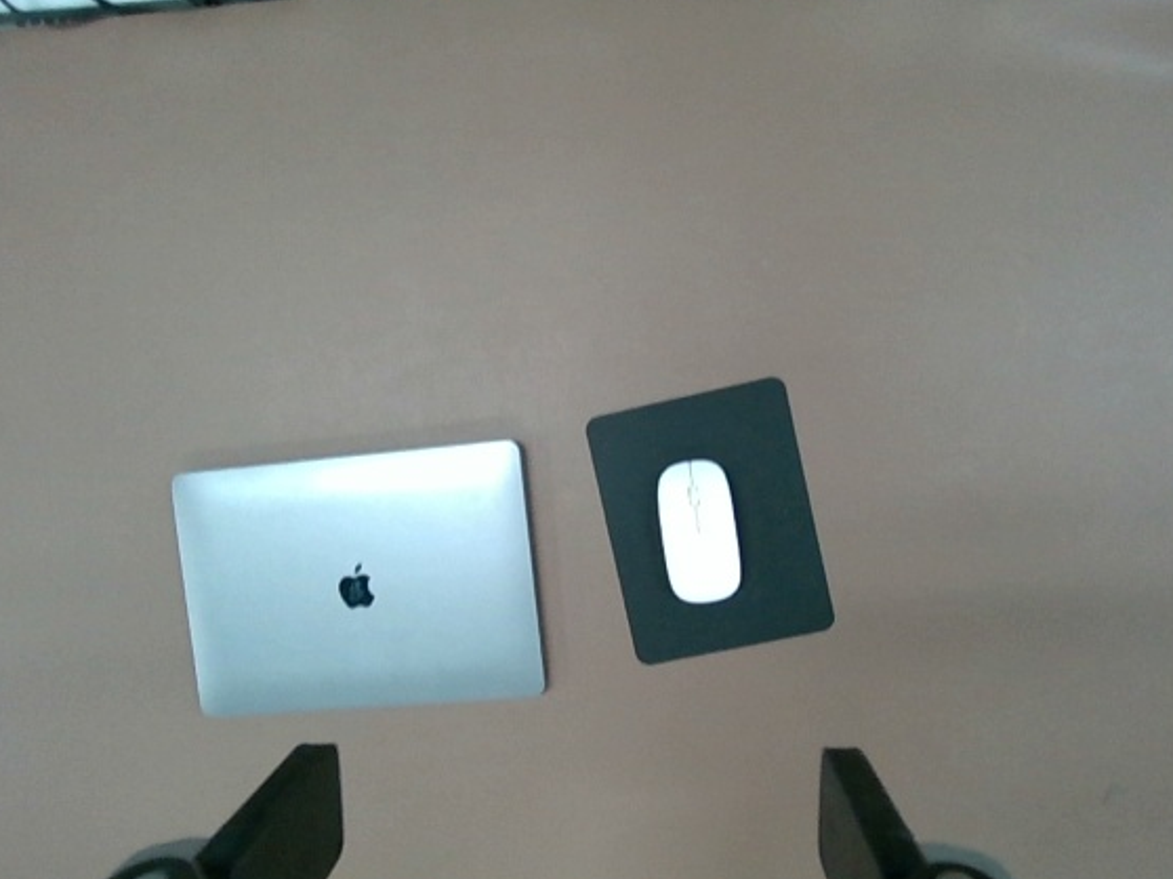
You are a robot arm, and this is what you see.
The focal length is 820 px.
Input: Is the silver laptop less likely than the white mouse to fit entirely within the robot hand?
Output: yes
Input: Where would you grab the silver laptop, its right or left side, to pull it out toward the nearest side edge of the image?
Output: left
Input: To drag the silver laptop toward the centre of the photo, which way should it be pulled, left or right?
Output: right
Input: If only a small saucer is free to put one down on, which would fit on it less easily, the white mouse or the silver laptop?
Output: the silver laptop
